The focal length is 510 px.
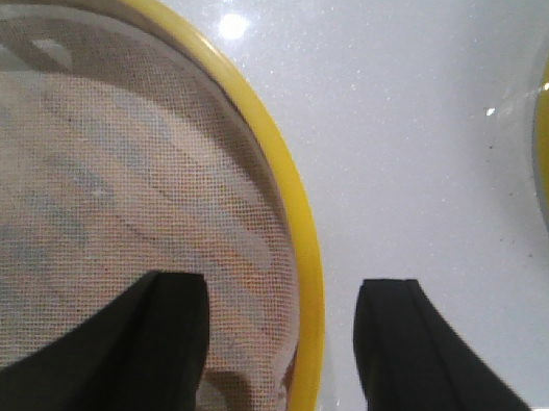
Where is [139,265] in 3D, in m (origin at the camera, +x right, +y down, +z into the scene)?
(-0.046, 0.021, 0.176)

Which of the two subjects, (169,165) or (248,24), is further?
(248,24)

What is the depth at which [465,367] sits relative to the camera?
3.29 inches

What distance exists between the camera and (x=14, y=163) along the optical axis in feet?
0.609

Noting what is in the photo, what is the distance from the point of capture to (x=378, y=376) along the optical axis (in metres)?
0.092

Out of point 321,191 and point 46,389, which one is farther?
point 321,191

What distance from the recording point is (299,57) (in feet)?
0.714

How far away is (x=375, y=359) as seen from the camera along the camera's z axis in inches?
3.77

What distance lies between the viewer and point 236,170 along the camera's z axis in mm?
176

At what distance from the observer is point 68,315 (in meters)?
0.173

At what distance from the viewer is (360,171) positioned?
0.210 meters

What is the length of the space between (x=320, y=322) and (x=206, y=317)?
4.1 centimetres

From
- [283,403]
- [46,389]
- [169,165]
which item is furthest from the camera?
[169,165]

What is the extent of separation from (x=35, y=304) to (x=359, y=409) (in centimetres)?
12.2

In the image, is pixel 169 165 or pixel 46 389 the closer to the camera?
pixel 46 389

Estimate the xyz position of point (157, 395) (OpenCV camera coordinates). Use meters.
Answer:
(-0.018, 0.029, 0.079)

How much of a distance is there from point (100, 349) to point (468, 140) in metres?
0.175

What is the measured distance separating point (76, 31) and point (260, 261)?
10.7 centimetres

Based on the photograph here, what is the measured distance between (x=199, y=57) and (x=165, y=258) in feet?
0.224

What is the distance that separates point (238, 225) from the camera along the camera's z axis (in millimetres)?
175

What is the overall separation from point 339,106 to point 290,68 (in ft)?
0.088

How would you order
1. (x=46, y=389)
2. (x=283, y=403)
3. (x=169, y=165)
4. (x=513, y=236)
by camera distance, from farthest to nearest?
(x=513, y=236) > (x=169, y=165) > (x=283, y=403) > (x=46, y=389)

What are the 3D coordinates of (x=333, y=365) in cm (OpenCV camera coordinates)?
(2.3, 6.1, 19.7)
